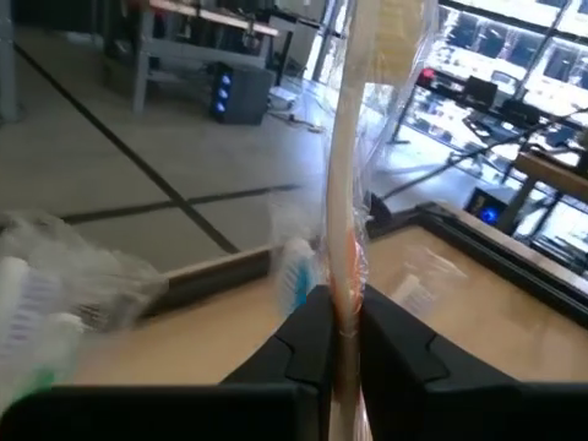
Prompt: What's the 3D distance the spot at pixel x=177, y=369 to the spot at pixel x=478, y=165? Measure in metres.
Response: 4.35 m

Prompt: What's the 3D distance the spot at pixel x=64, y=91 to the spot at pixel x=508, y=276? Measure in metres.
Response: 3.69 m

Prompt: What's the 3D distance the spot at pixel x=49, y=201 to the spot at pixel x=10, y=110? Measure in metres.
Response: 1.10 m

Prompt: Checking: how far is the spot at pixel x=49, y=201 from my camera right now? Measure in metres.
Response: 1.96 m

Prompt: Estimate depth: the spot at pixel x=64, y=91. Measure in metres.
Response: 3.30 m

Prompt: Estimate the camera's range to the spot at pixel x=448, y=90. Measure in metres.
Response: 3.81 m

